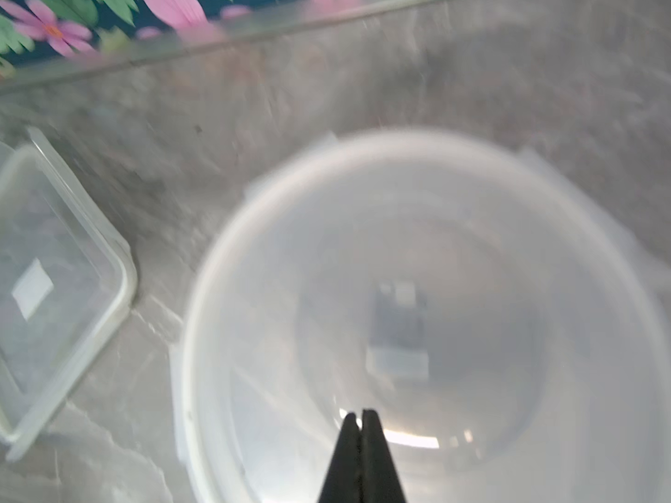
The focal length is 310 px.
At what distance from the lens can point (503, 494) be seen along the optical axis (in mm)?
159

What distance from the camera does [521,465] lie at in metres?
0.157

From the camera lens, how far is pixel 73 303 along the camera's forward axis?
25.3cm

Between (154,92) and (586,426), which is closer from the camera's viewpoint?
(586,426)

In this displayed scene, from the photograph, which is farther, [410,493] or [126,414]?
[126,414]

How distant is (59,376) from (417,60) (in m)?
0.341

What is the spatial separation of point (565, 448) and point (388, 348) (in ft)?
0.325

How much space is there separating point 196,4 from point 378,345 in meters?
0.267

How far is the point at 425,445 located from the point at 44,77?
415 millimetres

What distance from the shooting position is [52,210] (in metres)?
0.269

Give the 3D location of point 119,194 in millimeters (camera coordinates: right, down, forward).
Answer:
(-168, -41, 249)

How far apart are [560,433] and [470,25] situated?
0.219m

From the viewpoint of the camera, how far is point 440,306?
17.5 cm

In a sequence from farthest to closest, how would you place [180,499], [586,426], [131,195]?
1. [131,195]
2. [180,499]
3. [586,426]

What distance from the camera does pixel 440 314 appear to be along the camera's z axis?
0.175 m

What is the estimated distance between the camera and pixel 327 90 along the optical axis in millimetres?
207

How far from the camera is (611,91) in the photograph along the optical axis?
160 mm

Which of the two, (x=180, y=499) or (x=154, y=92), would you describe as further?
(x=154, y=92)

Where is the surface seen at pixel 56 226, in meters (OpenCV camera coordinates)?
(-0.231, -0.019, 0.266)

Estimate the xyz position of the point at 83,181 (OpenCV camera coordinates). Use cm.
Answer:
(-20.5, -5.3, 26.2)

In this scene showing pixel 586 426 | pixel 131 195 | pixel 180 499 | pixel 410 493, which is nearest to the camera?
pixel 586 426

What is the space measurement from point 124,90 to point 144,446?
0.838 feet

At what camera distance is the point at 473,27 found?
18.4 cm
